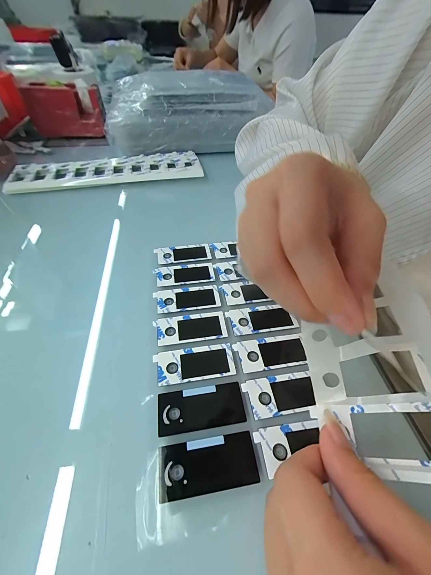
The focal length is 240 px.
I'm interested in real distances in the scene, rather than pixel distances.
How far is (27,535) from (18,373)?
0.584 m

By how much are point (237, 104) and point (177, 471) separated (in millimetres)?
495

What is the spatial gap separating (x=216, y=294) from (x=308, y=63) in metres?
0.950

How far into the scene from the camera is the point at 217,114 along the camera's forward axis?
411 mm

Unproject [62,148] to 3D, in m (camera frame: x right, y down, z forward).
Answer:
(-0.294, -0.266, 0.465)

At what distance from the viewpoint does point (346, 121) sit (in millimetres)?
232

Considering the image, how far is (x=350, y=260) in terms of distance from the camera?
113mm

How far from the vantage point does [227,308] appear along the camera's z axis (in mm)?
228

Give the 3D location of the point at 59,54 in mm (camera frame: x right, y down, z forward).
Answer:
(-312, -465, 485)

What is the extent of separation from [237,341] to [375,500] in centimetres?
12.4

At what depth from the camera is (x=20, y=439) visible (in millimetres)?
1041

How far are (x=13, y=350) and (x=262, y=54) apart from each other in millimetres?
1506

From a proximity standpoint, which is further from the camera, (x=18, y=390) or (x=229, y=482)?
(x=18, y=390)

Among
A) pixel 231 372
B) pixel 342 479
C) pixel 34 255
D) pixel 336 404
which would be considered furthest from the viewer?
pixel 34 255

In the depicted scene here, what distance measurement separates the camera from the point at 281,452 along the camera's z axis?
15.5cm

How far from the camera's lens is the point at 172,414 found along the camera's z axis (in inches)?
6.61

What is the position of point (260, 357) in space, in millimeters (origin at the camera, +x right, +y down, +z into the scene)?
(36, 57, 197)

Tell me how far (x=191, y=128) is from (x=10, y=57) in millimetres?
1194

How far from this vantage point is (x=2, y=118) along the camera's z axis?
0.482m

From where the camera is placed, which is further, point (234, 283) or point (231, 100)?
point (231, 100)

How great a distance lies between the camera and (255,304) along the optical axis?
231 mm

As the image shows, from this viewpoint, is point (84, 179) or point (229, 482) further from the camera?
point (84, 179)

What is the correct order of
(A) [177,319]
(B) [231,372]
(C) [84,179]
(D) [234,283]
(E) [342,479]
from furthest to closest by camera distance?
(C) [84,179] → (D) [234,283] → (A) [177,319] → (B) [231,372] → (E) [342,479]
